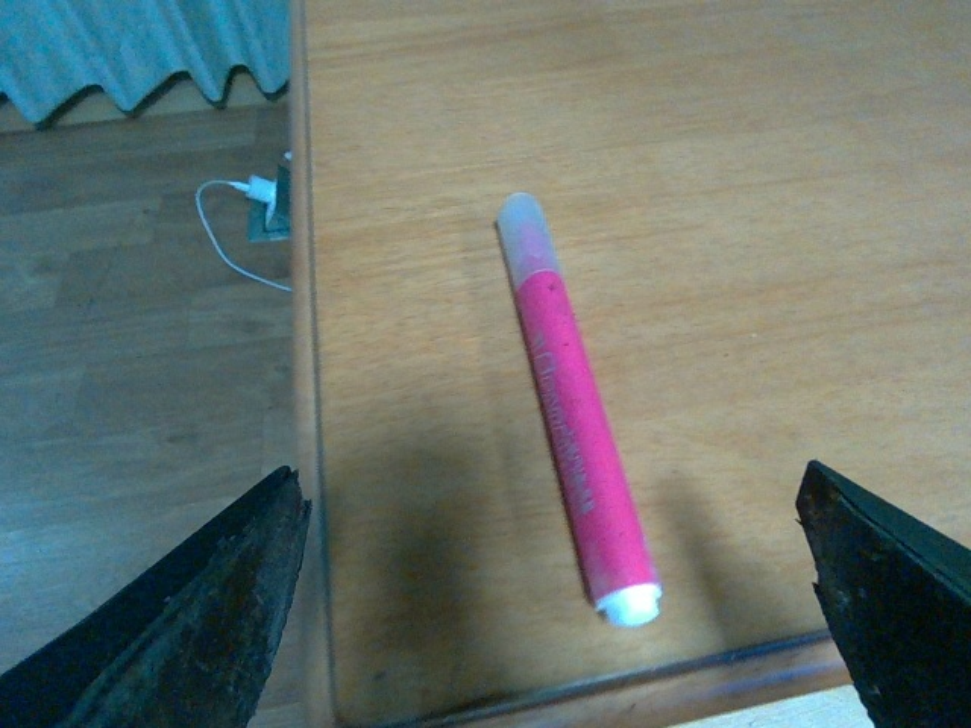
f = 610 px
Operator: Teleop here, how wide is the marker seen at (x=575, y=410) so I can set the jaws? [cm] Format: JSON
Robot: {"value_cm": 1.6}
Operator: Along the viewing direction, how far away is the marker seen at (x=575, y=410)? [cm] Format: JSON
Robot: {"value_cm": 15.4}
